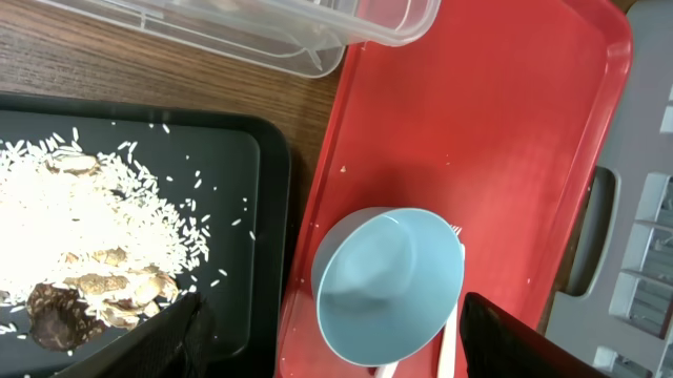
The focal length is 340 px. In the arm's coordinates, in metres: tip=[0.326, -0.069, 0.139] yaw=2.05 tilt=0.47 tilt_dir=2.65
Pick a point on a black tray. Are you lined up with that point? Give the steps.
Black tray: at (232, 143)
Where the gripper would land: (249, 198)
Offset right in the image ≈ -0.010 m
Offset up in the image ≈ 0.038 m
Image right, in the arm's axes = (cos(yaw), sin(yaw)) = (cos(2.05), sin(2.05)) = (-0.461, 0.887)
Image up, in the arm's axes = (-sin(yaw), cos(yaw)) = (-0.887, -0.461)
Move = offset right * image right + offset up * image up = -0.010 * (-0.461, 0.887) + 0.038 * (-0.887, -0.461) = (-0.029, -0.026) m
Goal = tip + move = (0.326, -0.069) + (-0.029, -0.026) = (0.297, -0.095) m
Length of the move = sqrt((-0.029)^2 + (-0.026)^2) = 0.039 m
Lined up (within 0.02 m)? 0.039 >= 0.02, so no
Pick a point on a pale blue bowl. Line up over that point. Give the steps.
Pale blue bowl: at (389, 268)
Where the gripper would land: (249, 198)
Offset right in the image ≈ 0.110 m
Offset up in the image ≈ -0.067 m
Image right, in the arm's axes = (cos(yaw), sin(yaw)) = (cos(2.05), sin(2.05)) = (-0.461, 0.887)
Image up, in the arm's axes = (-sin(yaw), cos(yaw)) = (-0.887, -0.461)
Move = offset right * image right + offset up * image up = 0.110 * (-0.461, 0.887) + (-0.067) * (-0.887, -0.461) = (0.009, 0.128) m
Goal = tip + move = (0.326, -0.069) + (0.009, 0.128) = (0.335, 0.059) m
Length of the move = sqrt(0.009^2 + 0.128^2) = 0.128 m
Already lined up (within 0.02 m)? 0.128 >= 0.02, so no
